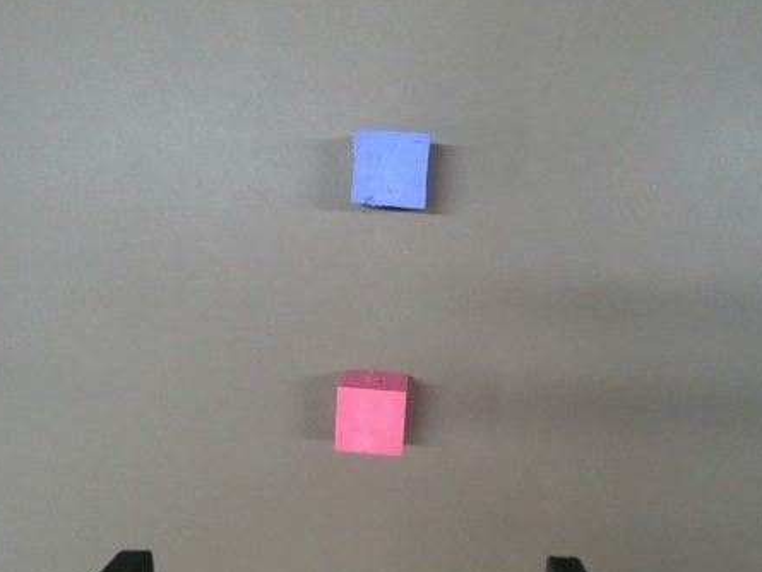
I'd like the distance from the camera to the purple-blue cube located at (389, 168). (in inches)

The z-distance from the camera to the purple-blue cube located at (389, 168) is 21.0 in.

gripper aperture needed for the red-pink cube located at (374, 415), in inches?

The red-pink cube located at (374, 415) is roughly 2.5 in across.

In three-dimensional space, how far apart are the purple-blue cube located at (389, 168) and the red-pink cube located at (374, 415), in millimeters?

The distance from the purple-blue cube located at (389, 168) to the red-pink cube located at (374, 415) is 208 mm.

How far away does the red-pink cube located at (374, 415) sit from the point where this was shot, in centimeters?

From where the picture was taken, the red-pink cube located at (374, 415) is about 57.7 cm away.

